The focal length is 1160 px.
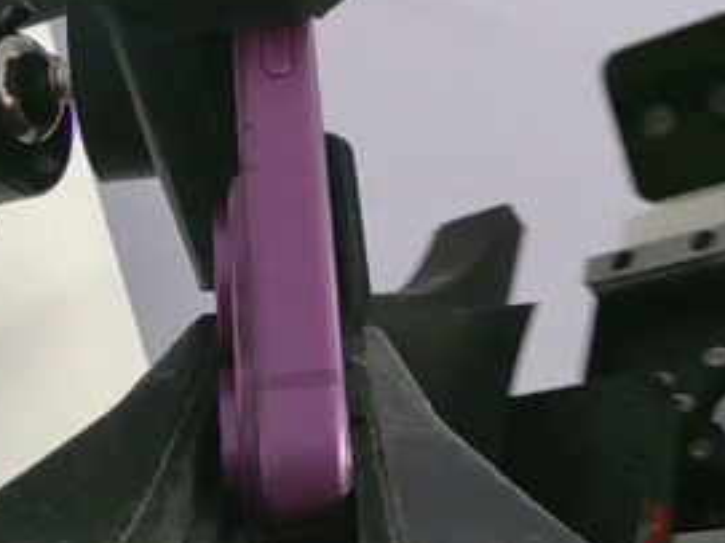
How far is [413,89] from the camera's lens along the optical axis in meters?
0.658

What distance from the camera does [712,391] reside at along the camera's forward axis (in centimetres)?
23.4

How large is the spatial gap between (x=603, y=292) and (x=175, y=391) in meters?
0.178

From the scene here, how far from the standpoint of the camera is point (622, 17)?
2.078 ft

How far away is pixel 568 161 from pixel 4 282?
0.313 metres

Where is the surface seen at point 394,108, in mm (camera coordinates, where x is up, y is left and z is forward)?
(94, -18, 661)

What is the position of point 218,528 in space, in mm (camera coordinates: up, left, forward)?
(-21, 12, 98)

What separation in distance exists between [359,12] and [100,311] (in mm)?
221

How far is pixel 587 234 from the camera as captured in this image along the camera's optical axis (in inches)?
25.87

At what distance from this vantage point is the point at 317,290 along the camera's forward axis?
107 millimetres

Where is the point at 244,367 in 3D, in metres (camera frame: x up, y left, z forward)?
(-0.008, 0.011, 0.104)

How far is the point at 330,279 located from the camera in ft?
0.355

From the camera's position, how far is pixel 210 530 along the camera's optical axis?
0.093 metres

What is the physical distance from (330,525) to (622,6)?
0.577m

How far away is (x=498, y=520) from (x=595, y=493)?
0.147 m

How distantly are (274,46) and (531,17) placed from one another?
1.793 ft

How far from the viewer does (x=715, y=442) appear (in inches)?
8.97

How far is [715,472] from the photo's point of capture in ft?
0.737
